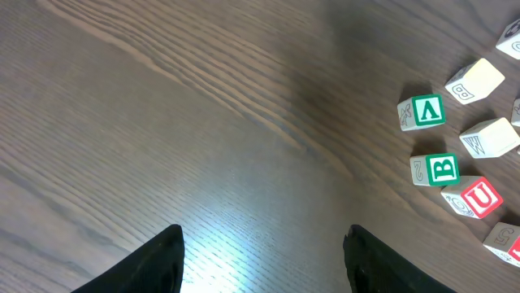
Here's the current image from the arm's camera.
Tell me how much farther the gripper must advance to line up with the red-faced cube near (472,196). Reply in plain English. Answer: The forward distance from the fingertips along the gripper's pointing direction to the red-faced cube near (472,196) is 13.4 centimeters.
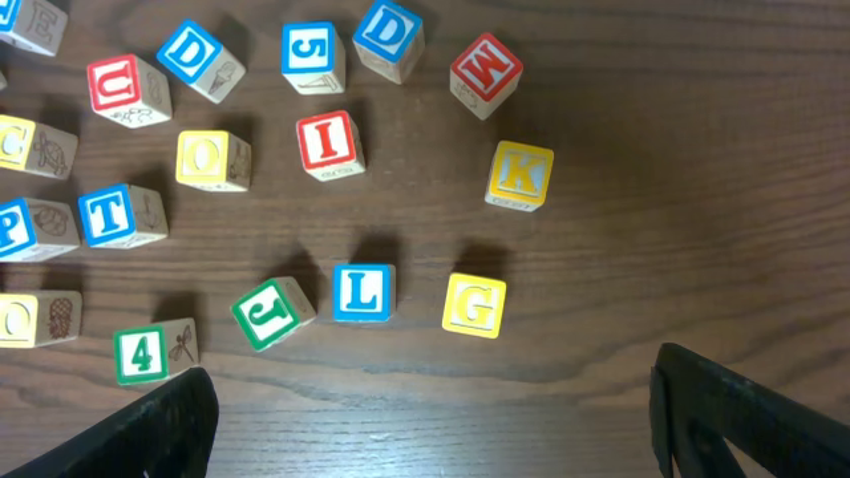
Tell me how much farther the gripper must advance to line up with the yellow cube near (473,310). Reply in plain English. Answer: The forward distance from the fingertips along the gripper's pointing direction to the yellow cube near (473,310) is 11.8 centimeters.
